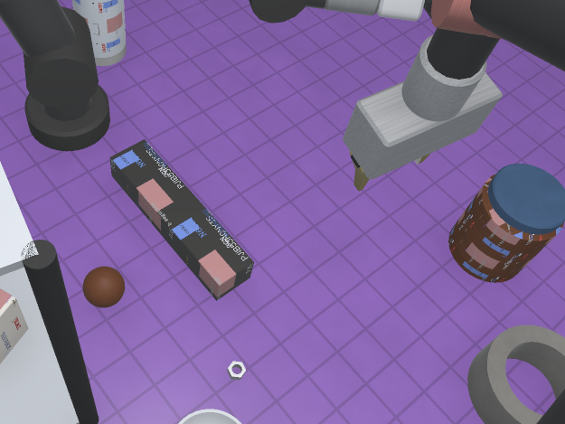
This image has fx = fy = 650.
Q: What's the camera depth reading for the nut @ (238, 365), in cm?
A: Its depth is about 65.2cm.
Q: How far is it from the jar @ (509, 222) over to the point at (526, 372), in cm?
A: approx 16.7cm
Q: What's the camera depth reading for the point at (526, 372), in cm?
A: 70.9cm or so.
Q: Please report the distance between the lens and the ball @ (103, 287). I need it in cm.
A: Its depth is about 63.6cm.
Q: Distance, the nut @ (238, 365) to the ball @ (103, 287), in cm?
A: About 15.7cm.
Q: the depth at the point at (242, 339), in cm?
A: I'd say 67.4cm.
